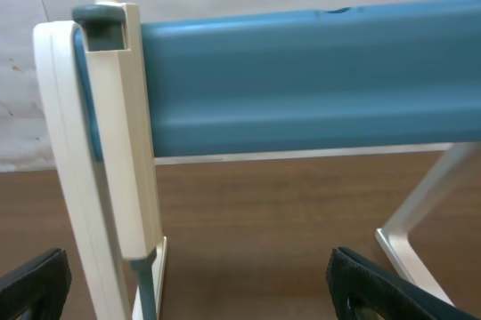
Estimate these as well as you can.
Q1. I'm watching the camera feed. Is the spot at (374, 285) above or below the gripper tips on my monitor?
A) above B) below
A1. B

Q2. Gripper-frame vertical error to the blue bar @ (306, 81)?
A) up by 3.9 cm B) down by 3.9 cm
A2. A

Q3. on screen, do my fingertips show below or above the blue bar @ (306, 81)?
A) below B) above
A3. A

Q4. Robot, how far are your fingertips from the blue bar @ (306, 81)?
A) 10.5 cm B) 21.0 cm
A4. A

